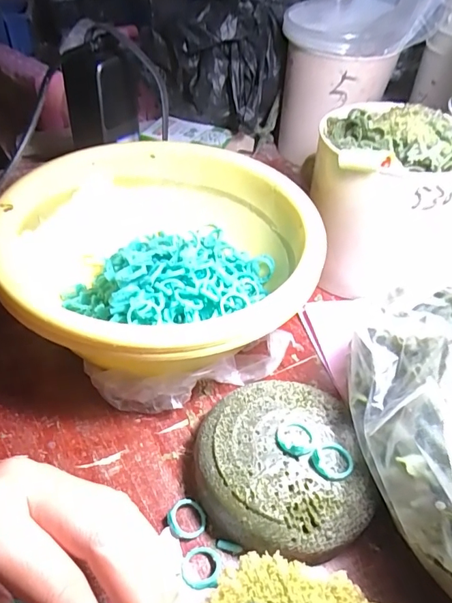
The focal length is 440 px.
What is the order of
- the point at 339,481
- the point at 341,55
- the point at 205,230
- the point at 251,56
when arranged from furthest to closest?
1. the point at 251,56
2. the point at 341,55
3. the point at 205,230
4. the point at 339,481

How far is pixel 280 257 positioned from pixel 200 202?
0.096 m

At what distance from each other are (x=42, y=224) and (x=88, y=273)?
0.058 metres

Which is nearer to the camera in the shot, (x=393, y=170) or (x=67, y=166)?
(x=393, y=170)

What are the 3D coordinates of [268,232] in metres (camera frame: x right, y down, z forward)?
(0.033, -0.054, 0.379)

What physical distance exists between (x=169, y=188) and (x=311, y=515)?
298mm

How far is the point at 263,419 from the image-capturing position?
0.264 meters

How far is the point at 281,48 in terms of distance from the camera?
539 mm

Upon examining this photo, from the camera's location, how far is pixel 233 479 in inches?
9.28

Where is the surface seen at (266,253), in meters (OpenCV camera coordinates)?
(0.031, -0.037, 0.373)

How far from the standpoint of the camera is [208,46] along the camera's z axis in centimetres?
51.7

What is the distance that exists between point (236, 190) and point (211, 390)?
0.587 feet

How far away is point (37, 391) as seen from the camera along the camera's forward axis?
30.0cm

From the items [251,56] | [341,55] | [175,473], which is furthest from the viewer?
[251,56]

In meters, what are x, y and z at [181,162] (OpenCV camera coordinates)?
(-0.042, -0.121, 0.403)

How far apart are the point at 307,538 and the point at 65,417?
172mm

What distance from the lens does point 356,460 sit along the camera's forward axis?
24.9cm

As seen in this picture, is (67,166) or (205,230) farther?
(205,230)

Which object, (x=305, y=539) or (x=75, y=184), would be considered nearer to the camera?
(x=305, y=539)

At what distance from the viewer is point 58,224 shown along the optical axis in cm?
36.7

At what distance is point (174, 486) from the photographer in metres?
0.263

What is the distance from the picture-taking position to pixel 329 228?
0.370 metres

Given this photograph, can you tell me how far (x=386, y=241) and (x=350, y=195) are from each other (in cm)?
4.6
